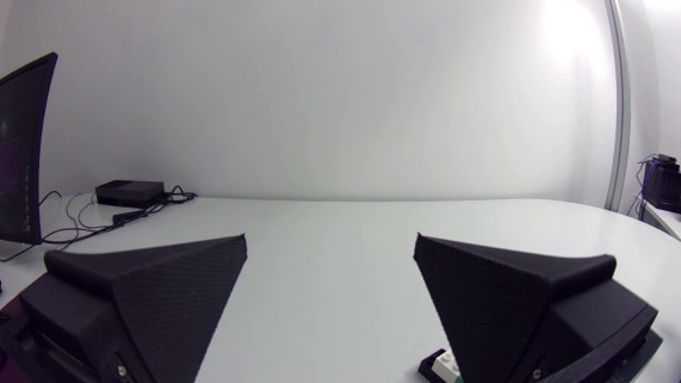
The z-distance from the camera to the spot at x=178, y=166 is 0.76 meters.
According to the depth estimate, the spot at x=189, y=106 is 0.71 meters from the camera.
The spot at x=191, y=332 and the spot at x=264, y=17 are 0.81 meters apart.
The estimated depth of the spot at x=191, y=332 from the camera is 0.07 meters.
